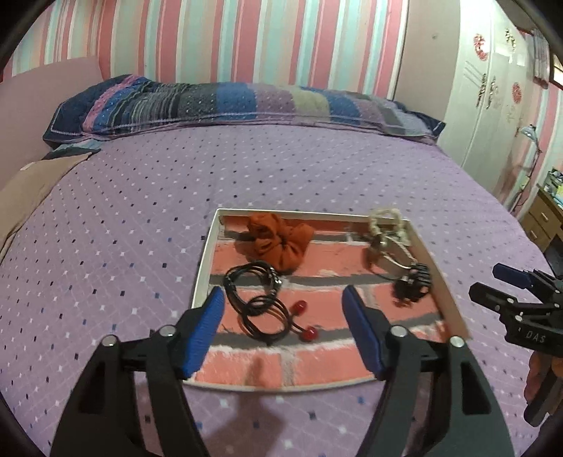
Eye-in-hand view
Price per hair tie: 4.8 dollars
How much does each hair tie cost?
4.8 dollars
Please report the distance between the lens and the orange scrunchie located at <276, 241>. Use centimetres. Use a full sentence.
The distance between the camera and the orange scrunchie located at <276, 241> comes out to 27.6 centimeters.
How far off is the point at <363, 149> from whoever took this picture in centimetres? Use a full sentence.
The camera is separated from the point at <363, 149> by 70.5 centimeters.
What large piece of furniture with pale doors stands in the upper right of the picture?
A wardrobe
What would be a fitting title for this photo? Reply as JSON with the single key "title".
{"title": "Robot Gripper Over a Bedroom Scene"}
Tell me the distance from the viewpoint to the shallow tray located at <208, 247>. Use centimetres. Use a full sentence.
The picture puts the shallow tray located at <208, 247> at a depth of 26.4 centimeters.
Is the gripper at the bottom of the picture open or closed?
Open
